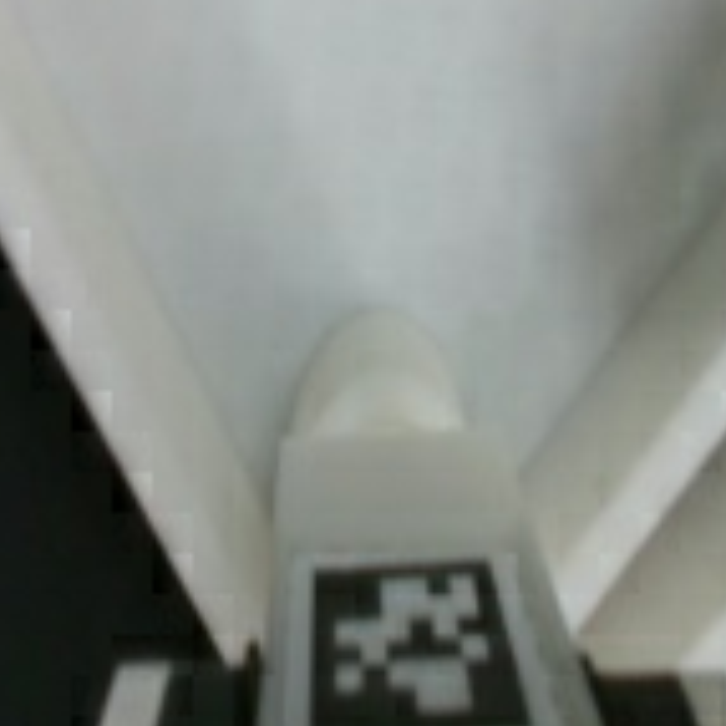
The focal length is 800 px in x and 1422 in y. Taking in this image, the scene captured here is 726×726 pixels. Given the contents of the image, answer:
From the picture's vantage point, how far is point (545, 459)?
0.154 m

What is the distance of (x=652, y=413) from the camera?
0.457ft

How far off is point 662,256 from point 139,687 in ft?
0.362

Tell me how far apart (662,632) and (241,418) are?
0.255 feet

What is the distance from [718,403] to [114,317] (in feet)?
0.324

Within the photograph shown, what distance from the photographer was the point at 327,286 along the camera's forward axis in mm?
149

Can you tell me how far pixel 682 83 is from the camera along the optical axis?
147 millimetres

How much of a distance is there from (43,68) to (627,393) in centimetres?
10.9

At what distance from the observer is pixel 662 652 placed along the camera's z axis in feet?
0.447

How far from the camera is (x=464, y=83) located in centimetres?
14.5

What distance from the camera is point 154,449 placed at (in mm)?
126

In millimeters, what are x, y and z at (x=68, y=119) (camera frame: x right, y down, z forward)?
(-52, -24, 141)

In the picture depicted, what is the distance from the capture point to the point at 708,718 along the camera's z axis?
7.6cm

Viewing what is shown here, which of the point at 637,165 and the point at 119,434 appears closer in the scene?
the point at 119,434

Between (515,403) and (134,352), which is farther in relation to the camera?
(515,403)

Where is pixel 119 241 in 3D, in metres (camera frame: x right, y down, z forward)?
(-0.043, -0.012, 0.141)

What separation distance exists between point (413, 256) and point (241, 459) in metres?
0.039

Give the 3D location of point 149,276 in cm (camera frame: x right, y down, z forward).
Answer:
(-3.9, -0.9, 14.6)

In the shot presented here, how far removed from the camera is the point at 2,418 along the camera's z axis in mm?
153

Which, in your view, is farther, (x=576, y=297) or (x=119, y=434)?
(x=576, y=297)
